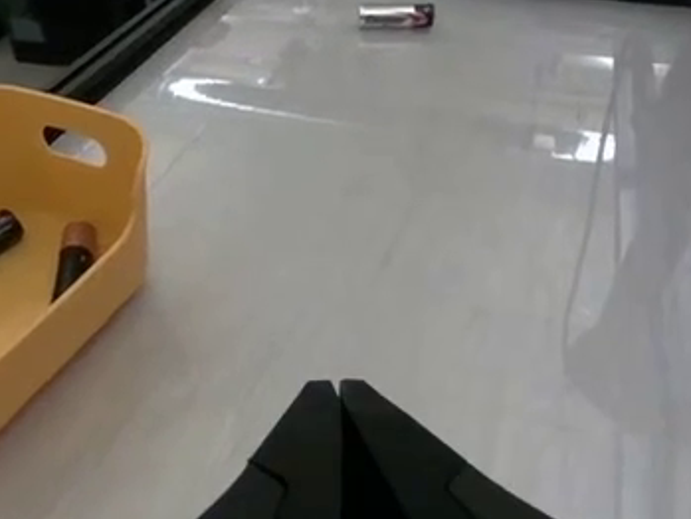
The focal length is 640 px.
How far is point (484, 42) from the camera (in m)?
0.402
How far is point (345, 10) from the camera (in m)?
0.442
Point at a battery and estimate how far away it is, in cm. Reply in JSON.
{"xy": [377, 14], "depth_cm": 42.0}
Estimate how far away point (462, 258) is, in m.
0.260
